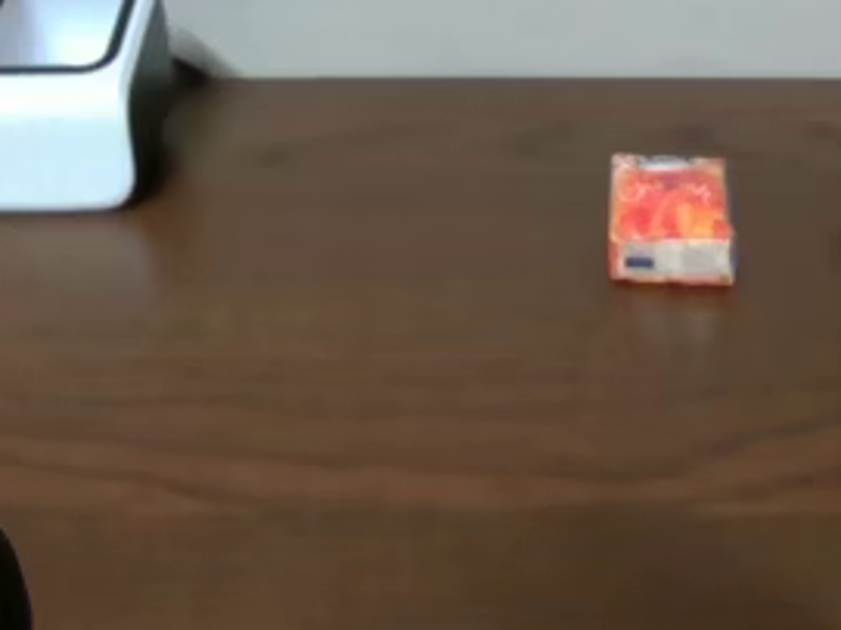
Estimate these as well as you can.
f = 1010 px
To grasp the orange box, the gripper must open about 51 millimeters.
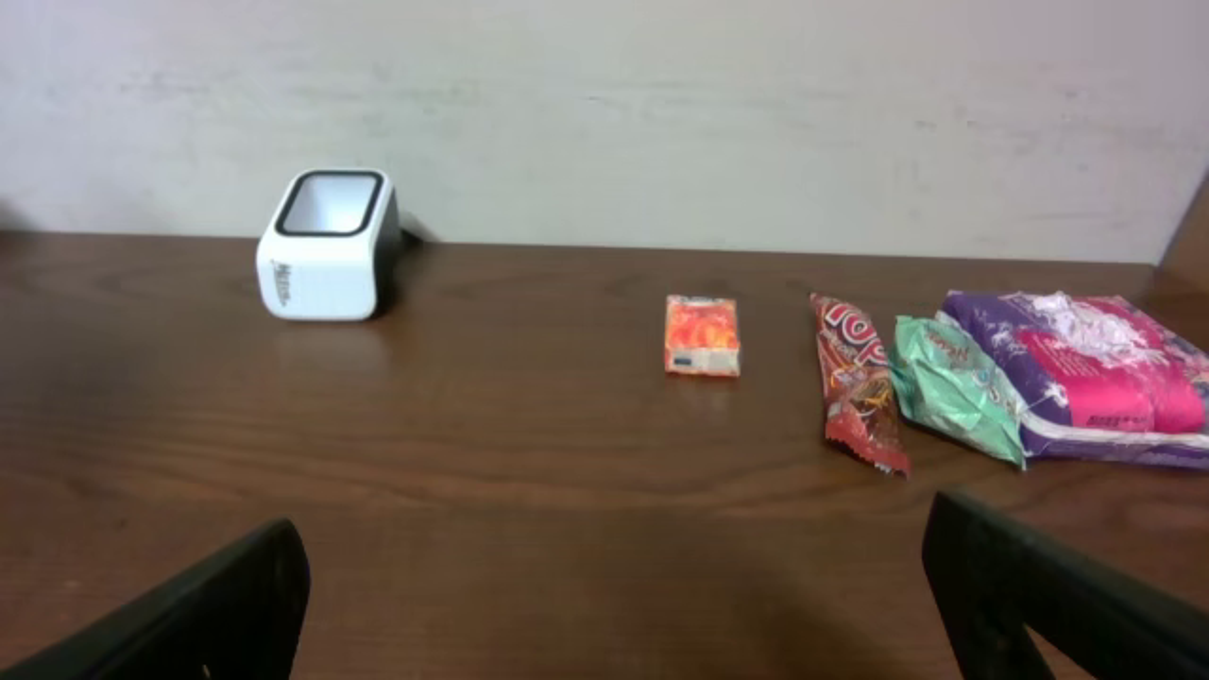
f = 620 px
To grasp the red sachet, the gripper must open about 42 millimeters.
